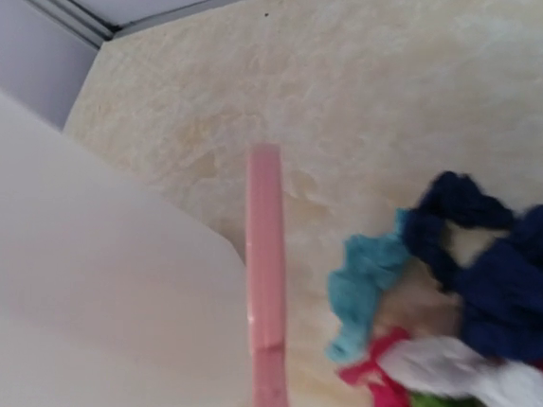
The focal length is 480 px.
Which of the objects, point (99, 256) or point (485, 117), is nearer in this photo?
point (99, 256)

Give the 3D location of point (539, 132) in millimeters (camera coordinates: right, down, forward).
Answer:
(150, -39, 249)

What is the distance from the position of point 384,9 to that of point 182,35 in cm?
26.3

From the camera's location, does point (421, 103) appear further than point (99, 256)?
Yes

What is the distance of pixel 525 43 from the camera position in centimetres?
27.4

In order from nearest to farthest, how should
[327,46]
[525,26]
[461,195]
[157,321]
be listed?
[157,321], [461,195], [525,26], [327,46]

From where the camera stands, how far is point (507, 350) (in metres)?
0.188

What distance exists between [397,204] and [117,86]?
0.431 m

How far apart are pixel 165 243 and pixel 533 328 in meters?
0.183

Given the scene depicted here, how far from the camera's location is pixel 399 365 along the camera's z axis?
0.218 m

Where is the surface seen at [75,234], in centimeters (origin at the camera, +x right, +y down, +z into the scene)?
(-8.3, 1.3, 19.6)

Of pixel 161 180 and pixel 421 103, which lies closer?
pixel 421 103

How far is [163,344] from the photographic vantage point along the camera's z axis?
0.235 meters

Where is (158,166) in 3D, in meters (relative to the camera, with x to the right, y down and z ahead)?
(-0.109, -0.036, 0.459)

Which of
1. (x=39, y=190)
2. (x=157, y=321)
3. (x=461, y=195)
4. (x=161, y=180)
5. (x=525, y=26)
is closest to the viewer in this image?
(x=39, y=190)

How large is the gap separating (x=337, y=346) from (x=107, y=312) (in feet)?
0.440

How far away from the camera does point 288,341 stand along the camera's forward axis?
299mm

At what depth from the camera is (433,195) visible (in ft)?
0.863

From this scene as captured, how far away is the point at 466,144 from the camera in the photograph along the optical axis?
27.5cm

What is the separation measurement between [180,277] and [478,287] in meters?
0.149

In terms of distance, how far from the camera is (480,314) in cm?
19.9

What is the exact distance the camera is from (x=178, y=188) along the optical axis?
42.6 centimetres

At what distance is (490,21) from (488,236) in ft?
0.492
